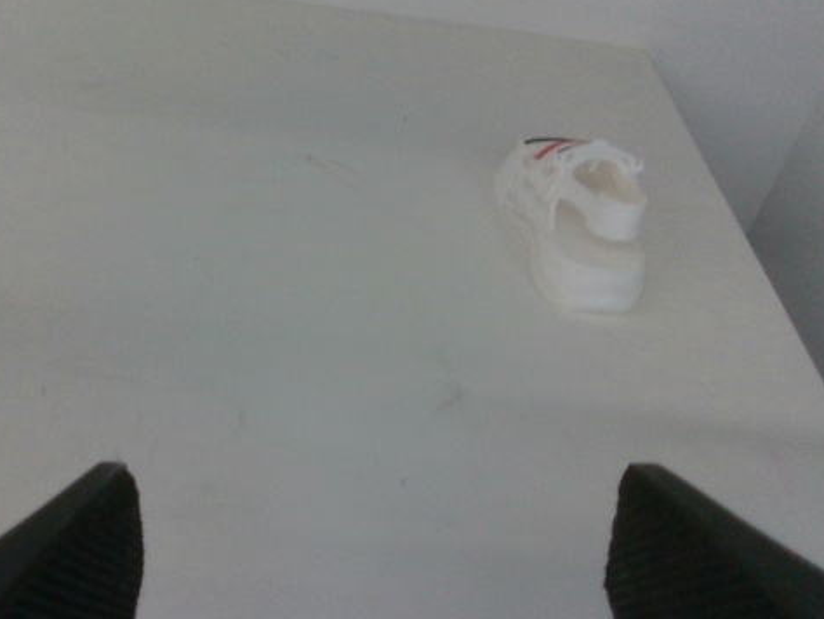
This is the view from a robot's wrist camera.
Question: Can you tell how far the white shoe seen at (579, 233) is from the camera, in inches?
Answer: The white shoe seen at (579, 233) sits about 14.6 inches away.

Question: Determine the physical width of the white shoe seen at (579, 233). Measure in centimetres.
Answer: It measures about 6.6 centimetres.

